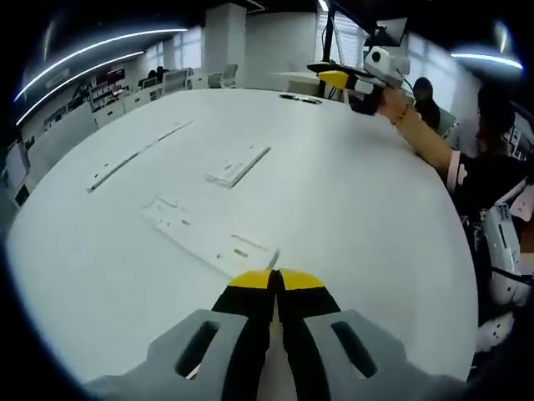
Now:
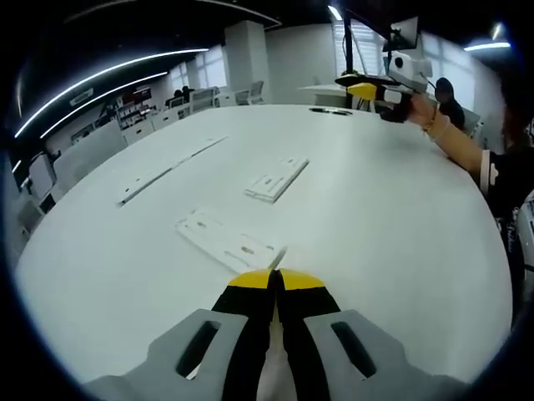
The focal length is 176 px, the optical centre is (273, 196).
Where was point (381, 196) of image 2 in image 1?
[341, 186]
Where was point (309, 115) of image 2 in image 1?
[279, 102]
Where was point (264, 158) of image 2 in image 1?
[228, 143]
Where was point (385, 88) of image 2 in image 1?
[358, 78]
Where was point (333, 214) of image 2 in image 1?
[290, 201]
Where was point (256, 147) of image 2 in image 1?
[221, 132]
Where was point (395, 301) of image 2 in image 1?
[350, 288]
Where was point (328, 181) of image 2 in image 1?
[288, 169]
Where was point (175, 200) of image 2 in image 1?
[140, 186]
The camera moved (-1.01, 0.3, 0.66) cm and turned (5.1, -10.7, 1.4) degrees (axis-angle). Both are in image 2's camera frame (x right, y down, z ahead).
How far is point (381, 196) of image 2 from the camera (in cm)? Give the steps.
Match in image 1: (341, 186)
Lens distortion: too large to triangulate
Depth ≈ 20.5 cm
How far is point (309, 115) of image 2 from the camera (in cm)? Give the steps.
Match in image 1: (279, 102)
Lens distortion: too large to triangulate
Depth ≈ 55.7 cm
